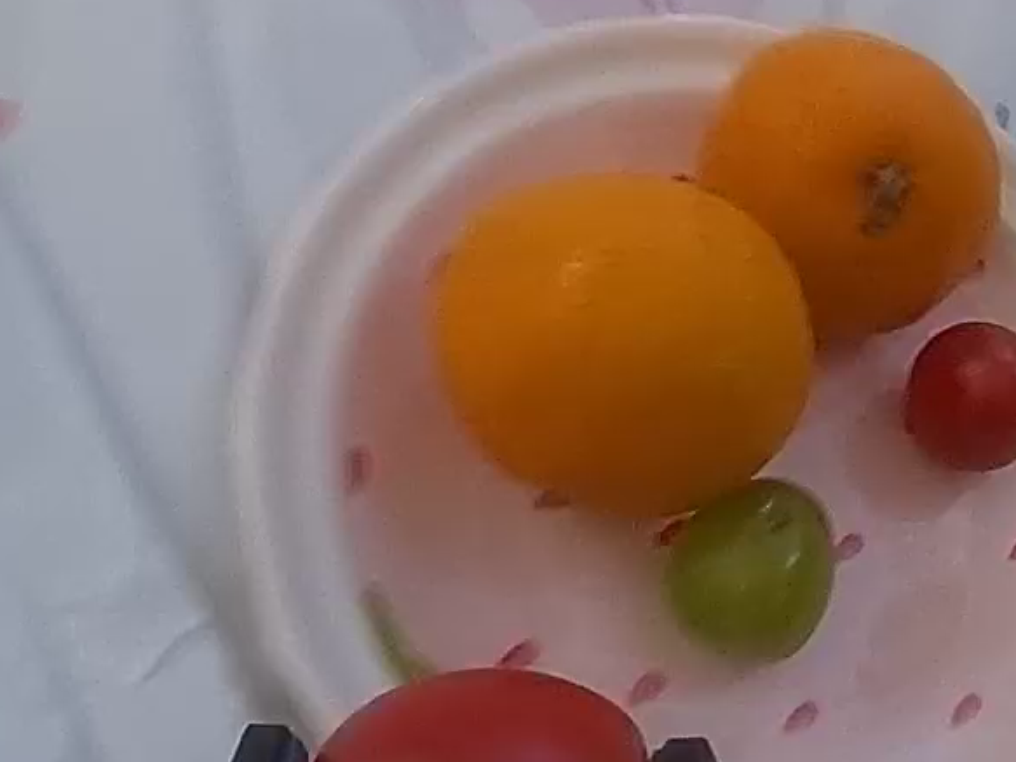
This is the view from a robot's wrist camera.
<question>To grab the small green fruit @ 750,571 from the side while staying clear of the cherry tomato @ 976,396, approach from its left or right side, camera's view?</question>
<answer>Left.</answer>
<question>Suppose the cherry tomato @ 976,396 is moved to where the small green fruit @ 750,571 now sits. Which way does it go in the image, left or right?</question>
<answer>Left.</answer>
